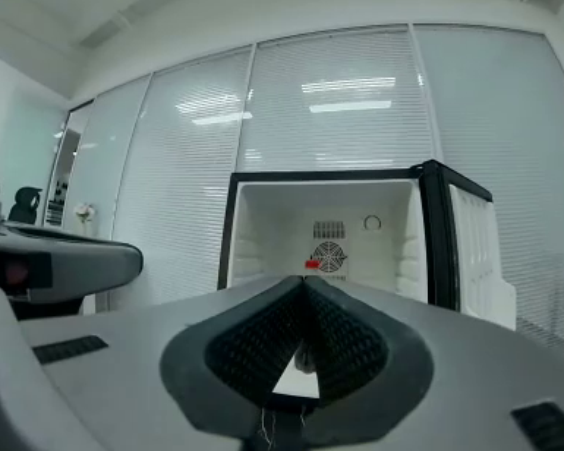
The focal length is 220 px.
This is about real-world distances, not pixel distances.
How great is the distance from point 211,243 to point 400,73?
147.3 centimetres

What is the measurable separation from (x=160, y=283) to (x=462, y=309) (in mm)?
1601

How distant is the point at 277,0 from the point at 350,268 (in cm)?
202.5

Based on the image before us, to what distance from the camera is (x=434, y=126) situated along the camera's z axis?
2.853 feet

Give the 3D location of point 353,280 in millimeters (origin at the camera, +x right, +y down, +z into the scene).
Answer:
(191, 155, 595)

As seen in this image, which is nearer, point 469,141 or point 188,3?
point 469,141

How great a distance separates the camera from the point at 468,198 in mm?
416

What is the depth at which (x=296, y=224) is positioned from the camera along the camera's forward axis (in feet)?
2.162

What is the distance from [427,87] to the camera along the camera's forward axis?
2.860 ft

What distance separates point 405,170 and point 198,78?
5.609 feet

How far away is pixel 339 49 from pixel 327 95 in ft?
1.212

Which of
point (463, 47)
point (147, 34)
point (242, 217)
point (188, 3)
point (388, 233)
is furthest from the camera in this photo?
point (147, 34)

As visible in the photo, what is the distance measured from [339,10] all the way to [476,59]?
0.996 m

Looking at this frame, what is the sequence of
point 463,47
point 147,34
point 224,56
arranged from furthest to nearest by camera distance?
point 147,34
point 224,56
point 463,47

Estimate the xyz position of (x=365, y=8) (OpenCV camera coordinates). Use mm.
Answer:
(557, -1456, 965)

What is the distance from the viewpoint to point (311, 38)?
1.114m

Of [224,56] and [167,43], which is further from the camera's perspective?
[167,43]

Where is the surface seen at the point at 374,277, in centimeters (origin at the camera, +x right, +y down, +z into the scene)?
(24.5, 14.9, 58.0)

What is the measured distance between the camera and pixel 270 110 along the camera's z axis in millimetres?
1198

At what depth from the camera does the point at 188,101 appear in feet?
4.712

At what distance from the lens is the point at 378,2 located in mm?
928

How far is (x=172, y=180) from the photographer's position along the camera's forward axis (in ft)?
4.707

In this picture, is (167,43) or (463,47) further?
(167,43)
